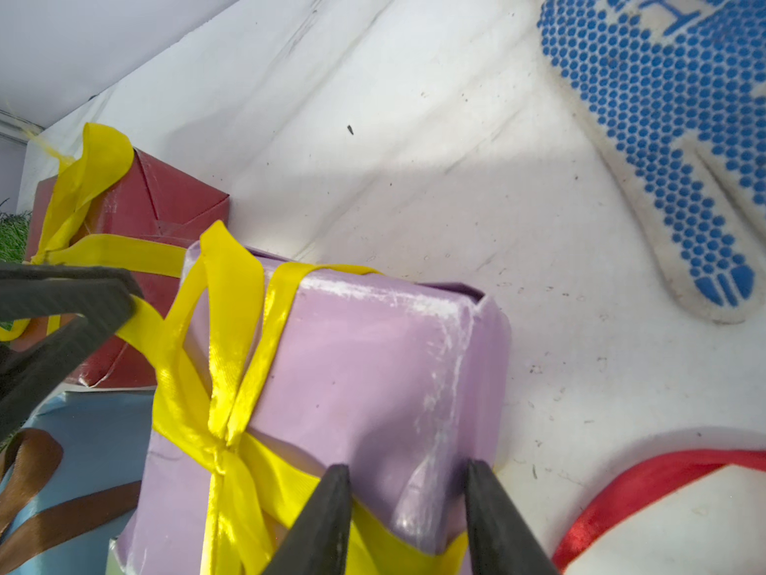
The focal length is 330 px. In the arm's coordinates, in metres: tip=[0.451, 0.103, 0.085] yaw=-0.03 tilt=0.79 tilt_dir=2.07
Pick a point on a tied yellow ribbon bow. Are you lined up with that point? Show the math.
Tied yellow ribbon bow: pixel (223, 411)
Where the gripper would land if lowered vertically: (406, 481)
Gap right in the picture ≈ -0.062 m
Gap up in the picture ≈ 0.015 m
Picture right, in the arm's axes = (cos(yaw), sin(yaw)) = (cos(-0.03), sin(-0.03)) = (1.000, -0.030)
Picture up, in the arm's axes = (-sin(yaw), cos(yaw)) = (0.030, 1.000)
Move = gap right · picture right + gap up · picture up = -0.062 · (1.000, -0.030) + 0.015 · (0.030, 1.000) = (-0.062, 0.017) m
Target = tip + move = (0.451, 0.103) + (-0.062, 0.017) = (0.389, 0.120) m
Length of the move = √((-0.062)² + 0.017²) = 0.064 m
Lined up (within 0.02 m)? 0.064 ≥ 0.02, so no
